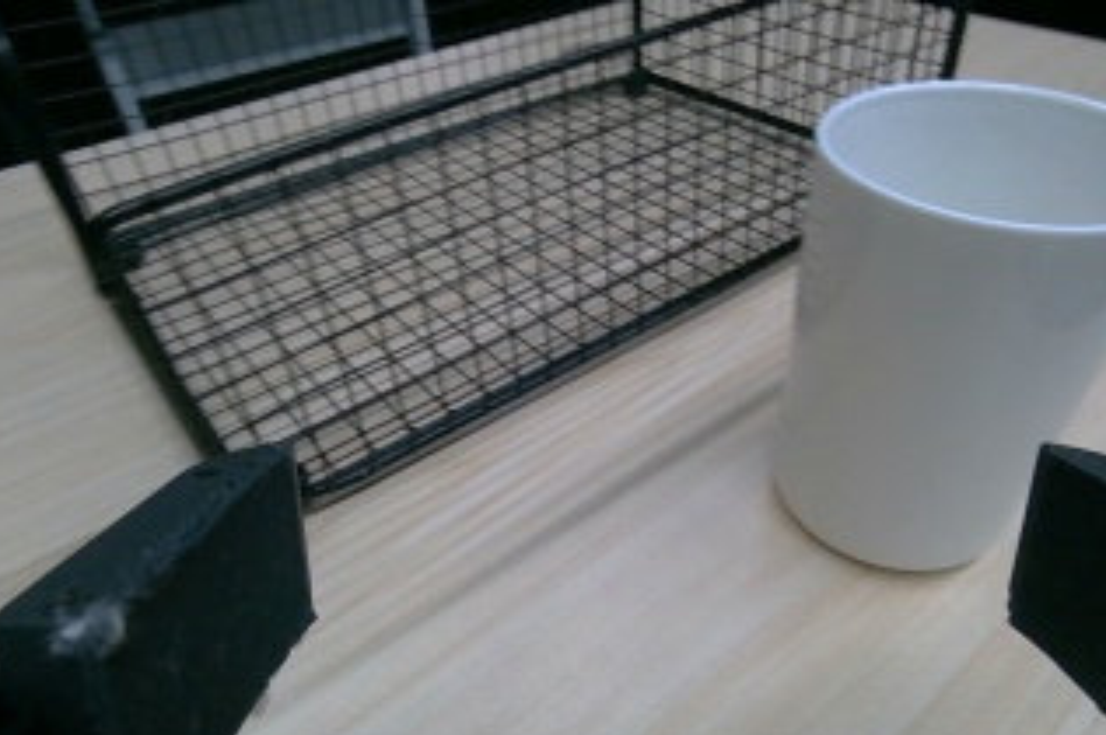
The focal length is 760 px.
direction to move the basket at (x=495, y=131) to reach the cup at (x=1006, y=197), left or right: right
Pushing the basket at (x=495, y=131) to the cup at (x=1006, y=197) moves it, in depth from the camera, closer
